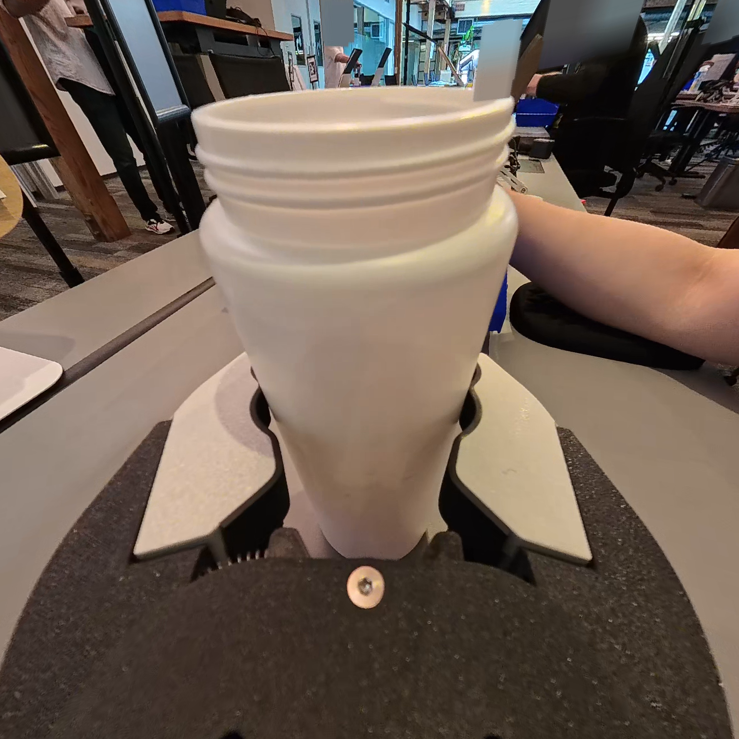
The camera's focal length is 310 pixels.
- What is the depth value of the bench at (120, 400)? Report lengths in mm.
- About 273 mm.
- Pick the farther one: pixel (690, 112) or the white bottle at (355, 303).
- It's pixel (690, 112).
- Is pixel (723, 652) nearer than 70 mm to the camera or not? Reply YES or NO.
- NO
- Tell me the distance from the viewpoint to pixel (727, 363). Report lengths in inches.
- Depth: 11.0 in.
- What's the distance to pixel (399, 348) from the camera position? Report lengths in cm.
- Looks like 6.4 cm.
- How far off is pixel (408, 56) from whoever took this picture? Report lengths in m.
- Its depth is about 4.284 m.
